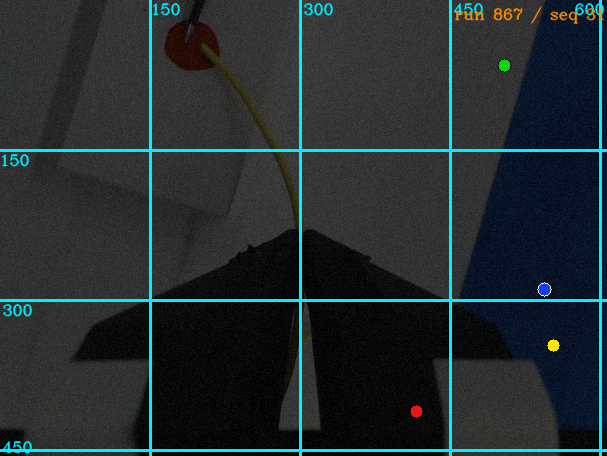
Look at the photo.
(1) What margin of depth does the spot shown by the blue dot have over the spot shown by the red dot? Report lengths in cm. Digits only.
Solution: 17.8
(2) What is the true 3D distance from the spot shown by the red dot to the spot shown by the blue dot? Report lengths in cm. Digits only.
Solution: 19.8
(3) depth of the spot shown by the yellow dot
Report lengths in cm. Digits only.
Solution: 23.5
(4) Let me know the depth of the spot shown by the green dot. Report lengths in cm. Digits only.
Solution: 22.2
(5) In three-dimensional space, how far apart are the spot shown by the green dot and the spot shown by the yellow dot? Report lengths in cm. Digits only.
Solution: 10.9
